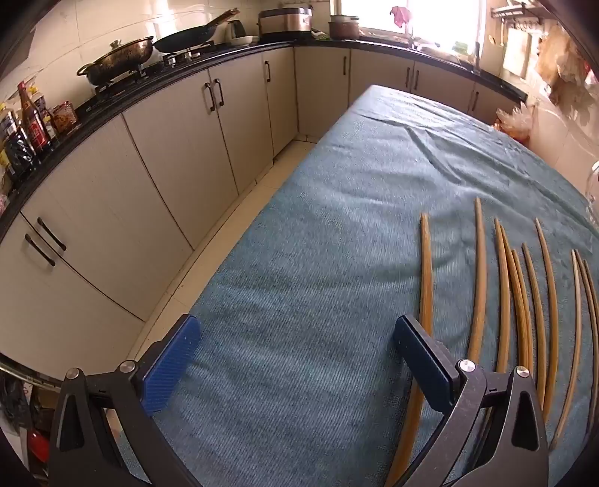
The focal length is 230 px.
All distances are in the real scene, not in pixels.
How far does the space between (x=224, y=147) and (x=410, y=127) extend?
877 mm

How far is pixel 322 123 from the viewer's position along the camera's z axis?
141.7 cm

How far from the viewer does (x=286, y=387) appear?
3.68 inches

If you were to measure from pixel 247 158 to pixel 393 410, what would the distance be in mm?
1220

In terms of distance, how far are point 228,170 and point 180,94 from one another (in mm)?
468

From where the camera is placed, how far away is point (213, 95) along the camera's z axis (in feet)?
2.340

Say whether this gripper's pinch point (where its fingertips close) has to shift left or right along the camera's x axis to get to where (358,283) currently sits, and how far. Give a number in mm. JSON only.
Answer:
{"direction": "right", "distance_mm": 34}

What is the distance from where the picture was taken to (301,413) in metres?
0.086

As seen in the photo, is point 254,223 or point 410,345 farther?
point 254,223

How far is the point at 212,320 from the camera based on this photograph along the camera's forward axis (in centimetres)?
11.3

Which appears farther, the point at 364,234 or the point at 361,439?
the point at 364,234

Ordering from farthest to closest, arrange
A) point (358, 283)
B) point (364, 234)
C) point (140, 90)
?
1. point (140, 90)
2. point (364, 234)
3. point (358, 283)

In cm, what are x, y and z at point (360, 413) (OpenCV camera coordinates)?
(2.9, 7.6, 8.4)

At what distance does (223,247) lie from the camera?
1.058 metres

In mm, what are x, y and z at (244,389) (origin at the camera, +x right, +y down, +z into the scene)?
(-25, 66, 93)

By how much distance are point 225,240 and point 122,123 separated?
0.734 metres

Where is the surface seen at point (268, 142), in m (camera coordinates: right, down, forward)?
(-0.174, -0.632, 1.251)

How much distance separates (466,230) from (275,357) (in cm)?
16.5

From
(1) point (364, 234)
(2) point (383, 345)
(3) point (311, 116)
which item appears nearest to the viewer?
(2) point (383, 345)

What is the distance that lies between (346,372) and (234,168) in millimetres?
1108

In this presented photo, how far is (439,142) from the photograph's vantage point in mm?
228

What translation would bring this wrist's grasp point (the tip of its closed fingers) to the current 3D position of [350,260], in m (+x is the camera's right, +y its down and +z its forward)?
(0.031, -0.029, 0.003)

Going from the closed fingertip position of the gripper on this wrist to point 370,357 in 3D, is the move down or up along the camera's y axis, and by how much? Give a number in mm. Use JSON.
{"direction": "down", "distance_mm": 18}

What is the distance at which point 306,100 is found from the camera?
131.4 cm

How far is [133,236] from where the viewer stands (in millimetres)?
631

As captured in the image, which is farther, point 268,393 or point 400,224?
point 400,224

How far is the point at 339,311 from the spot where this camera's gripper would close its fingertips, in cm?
2.7
